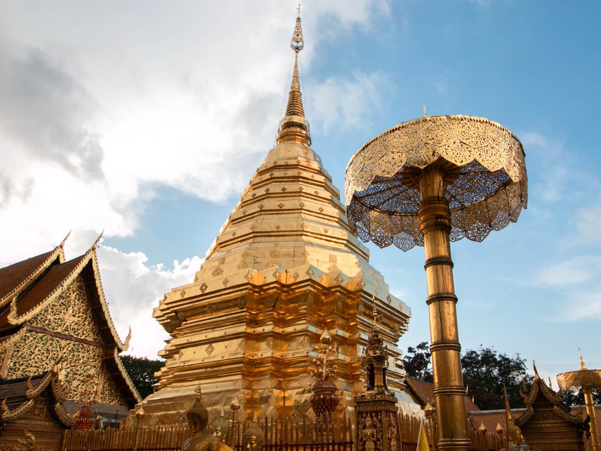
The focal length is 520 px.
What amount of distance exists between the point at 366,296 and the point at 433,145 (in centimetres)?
504

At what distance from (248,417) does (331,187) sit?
6938mm

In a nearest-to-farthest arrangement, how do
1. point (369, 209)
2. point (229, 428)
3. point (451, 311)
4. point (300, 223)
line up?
1. point (451, 311)
2. point (229, 428)
3. point (369, 209)
4. point (300, 223)

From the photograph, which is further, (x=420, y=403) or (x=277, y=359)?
(x=420, y=403)

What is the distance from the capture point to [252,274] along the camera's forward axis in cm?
1017

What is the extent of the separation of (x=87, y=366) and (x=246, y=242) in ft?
20.0

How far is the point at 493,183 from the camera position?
737 centimetres

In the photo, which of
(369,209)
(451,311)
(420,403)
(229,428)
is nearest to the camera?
(451,311)

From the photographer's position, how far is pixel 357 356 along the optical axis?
392 inches

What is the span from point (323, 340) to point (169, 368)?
5297 mm

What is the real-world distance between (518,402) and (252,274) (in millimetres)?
25386

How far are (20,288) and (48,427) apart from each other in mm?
6808

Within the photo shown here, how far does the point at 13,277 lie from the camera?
1573cm

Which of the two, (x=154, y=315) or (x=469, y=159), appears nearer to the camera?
(x=469, y=159)

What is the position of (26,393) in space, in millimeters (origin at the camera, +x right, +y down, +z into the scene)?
(-4547, 2781, 8645)

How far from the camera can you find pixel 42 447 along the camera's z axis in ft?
28.2

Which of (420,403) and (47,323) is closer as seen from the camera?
(47,323)

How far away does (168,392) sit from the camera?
9981 mm

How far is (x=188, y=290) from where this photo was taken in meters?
11.0

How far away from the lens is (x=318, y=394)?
6.24 meters

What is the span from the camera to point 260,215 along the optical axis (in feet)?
41.1

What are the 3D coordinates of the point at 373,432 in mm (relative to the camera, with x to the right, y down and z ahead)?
(700, 1989, 5045)

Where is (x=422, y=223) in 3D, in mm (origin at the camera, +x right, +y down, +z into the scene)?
(1436, -20, 6167)
